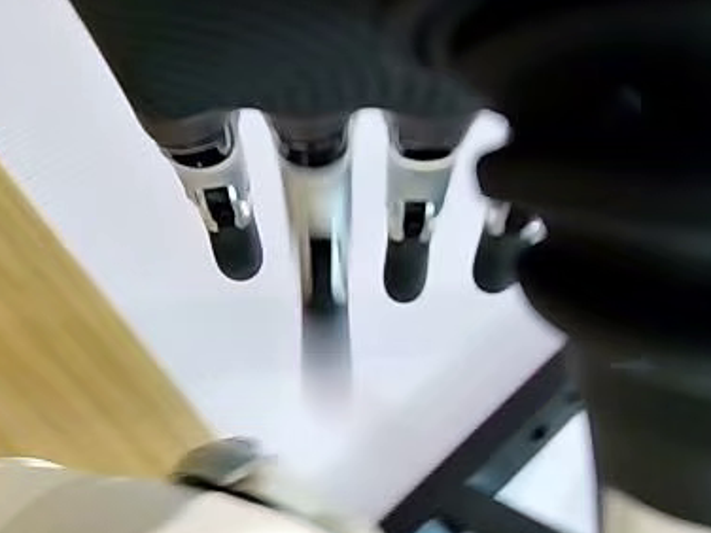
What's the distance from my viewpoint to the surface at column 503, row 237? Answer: 14.3cm.
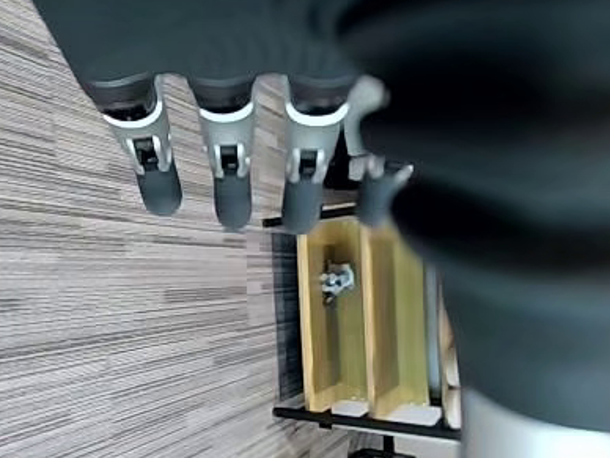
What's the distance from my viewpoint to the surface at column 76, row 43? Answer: 8.3cm.
